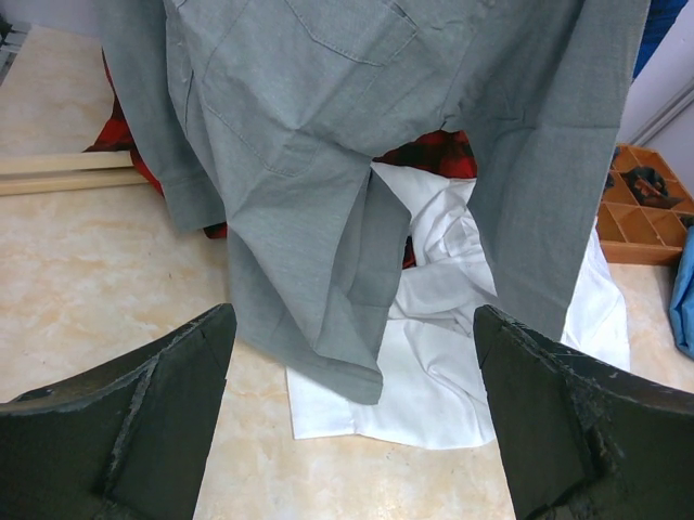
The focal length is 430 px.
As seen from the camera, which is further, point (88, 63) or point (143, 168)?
point (88, 63)

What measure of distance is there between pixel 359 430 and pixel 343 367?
0.06 metres

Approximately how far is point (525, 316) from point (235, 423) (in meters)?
0.26

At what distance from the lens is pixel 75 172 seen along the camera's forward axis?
1.464ft

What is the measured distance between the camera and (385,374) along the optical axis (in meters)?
0.45

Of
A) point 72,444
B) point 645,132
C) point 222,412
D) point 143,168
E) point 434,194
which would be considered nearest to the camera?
point 72,444

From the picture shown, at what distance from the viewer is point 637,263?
70.5cm

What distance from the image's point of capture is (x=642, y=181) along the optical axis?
735 millimetres

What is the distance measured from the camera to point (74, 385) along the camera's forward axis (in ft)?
0.26

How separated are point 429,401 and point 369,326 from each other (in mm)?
104

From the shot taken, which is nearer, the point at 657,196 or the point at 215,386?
the point at 215,386

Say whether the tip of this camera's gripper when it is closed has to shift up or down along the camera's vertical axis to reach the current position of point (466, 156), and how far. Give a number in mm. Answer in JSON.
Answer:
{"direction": "up", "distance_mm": 145}

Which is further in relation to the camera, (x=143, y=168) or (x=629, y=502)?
(x=143, y=168)

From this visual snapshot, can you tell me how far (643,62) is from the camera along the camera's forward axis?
46.3cm

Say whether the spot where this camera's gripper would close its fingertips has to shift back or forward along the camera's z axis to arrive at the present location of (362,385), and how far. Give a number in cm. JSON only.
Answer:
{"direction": "forward", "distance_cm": 26.8}

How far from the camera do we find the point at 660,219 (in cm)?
74.8

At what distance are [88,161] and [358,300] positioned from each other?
1.036 ft

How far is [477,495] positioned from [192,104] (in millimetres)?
433

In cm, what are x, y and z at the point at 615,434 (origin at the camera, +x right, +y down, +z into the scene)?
(4.3, 2.8, 6.8)

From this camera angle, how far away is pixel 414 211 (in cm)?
52.7

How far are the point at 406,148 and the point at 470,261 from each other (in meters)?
0.16

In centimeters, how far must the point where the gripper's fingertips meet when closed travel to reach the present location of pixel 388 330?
33.2

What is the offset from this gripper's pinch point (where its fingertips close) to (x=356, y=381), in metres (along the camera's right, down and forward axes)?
(0.003, 0.100, 0.267)

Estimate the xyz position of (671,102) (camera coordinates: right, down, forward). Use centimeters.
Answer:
(67.2, -33.3, 88.1)

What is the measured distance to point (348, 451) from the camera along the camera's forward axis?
0.40 m

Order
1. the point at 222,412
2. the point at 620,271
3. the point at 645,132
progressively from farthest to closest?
the point at 645,132, the point at 620,271, the point at 222,412

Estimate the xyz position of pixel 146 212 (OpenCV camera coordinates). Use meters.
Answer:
(-0.228, -0.053, 0.467)
